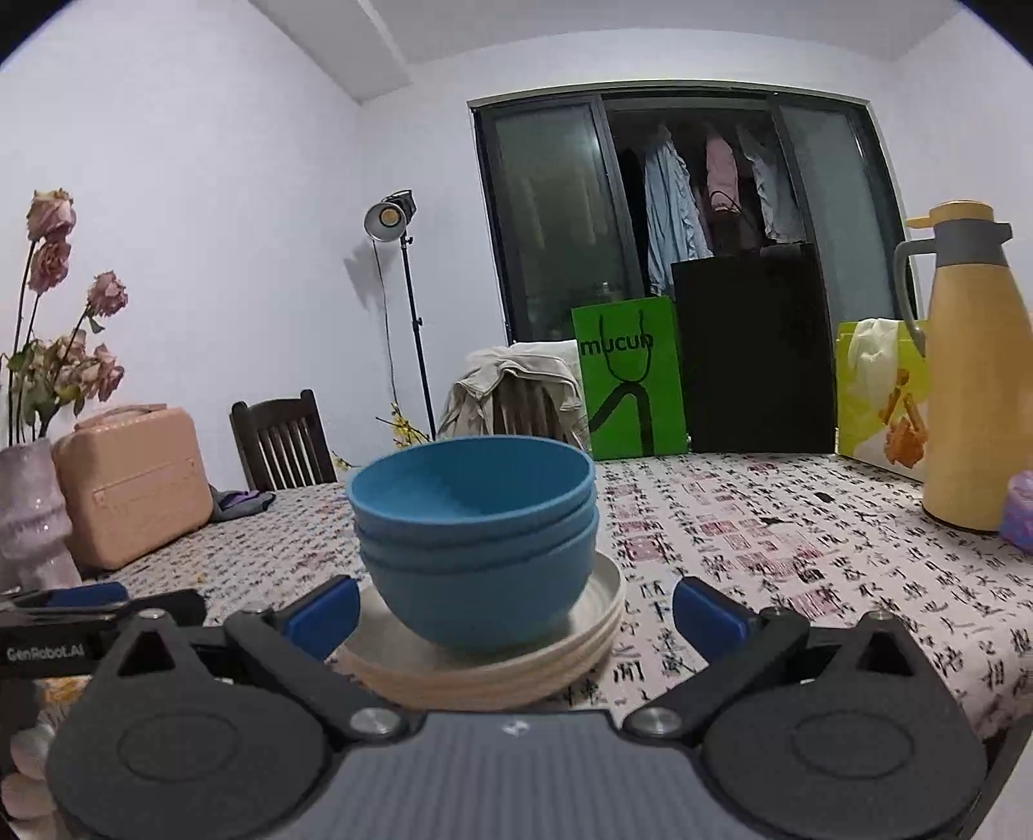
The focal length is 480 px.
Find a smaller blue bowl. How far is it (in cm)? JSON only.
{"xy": [500, 608], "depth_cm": 23.9}
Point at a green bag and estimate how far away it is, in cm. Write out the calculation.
Position in the image: (629, 339)
Edge pixels: (584, 385), (680, 373)
Size in pixels = sqrt((680 - 584)**2 + (385 - 373)**2) = 97 px
True size ~ 17.0 cm
Distance = focal length * true size / size in pixels = 480 * 17.0 / 97 = 84.1 cm
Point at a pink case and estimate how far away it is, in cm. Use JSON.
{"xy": [130, 470], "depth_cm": 61.9}
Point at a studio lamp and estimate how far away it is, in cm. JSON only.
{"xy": [388, 217], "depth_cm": 179.9}
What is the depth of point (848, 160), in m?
1.853
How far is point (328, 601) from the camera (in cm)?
11.4
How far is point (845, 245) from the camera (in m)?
2.004
